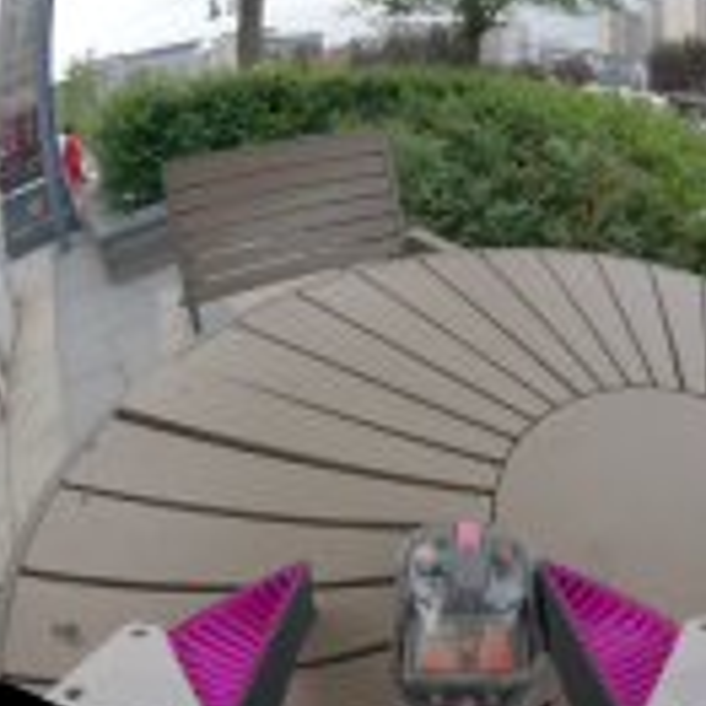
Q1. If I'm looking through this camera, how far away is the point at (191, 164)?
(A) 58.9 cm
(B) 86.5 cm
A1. B

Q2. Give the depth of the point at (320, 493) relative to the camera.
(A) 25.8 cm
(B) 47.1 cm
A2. A

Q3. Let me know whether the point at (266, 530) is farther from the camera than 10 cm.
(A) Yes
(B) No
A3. A

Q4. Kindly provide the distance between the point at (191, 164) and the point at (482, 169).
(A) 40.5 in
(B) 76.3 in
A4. B

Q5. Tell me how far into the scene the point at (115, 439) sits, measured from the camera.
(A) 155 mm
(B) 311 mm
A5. B

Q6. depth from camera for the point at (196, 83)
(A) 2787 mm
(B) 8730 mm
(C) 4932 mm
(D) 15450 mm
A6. A

